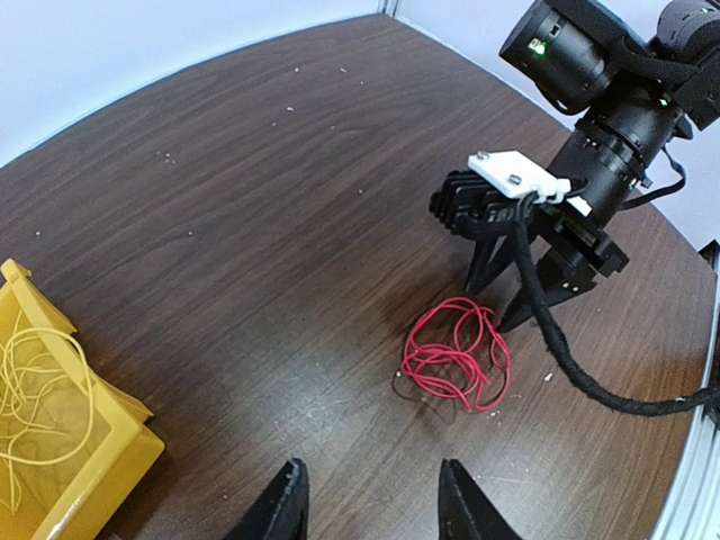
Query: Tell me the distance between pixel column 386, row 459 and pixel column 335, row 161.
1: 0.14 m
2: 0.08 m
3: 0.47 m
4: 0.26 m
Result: 4
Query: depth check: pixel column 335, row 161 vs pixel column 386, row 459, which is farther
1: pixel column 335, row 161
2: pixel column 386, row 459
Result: 1
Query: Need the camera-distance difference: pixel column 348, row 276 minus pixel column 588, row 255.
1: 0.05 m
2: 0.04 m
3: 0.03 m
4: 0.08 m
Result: 4
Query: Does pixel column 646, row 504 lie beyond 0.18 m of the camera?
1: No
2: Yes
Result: 2
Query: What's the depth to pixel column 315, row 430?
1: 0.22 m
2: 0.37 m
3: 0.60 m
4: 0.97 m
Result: 1
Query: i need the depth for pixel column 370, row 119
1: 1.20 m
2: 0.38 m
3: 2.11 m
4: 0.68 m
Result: 2
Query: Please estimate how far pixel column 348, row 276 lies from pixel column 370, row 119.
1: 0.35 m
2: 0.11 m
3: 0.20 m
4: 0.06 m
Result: 3
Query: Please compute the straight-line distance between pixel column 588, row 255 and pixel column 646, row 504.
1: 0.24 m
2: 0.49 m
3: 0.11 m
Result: 1
